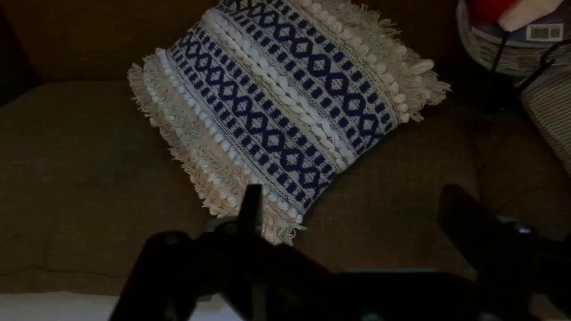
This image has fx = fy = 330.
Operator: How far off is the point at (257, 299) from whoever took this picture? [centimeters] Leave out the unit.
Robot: 10
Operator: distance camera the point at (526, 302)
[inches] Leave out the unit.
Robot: 3
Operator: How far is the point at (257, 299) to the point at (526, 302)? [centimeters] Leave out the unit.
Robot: 7
